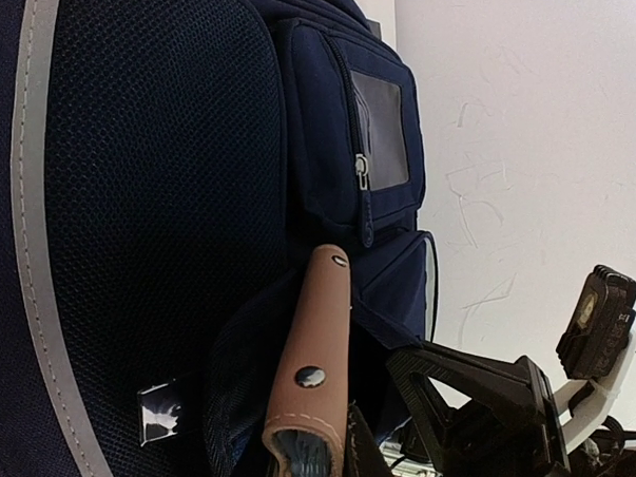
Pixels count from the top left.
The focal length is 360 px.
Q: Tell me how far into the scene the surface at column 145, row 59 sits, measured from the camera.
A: approximately 8.8 centimeters
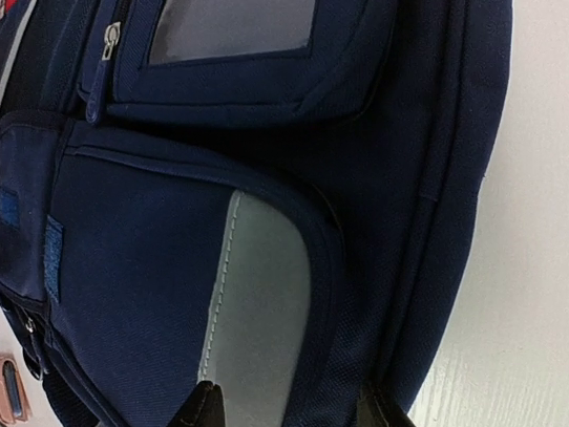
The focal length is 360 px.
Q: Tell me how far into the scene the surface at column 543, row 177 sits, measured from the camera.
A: approximately 12.9 centimeters
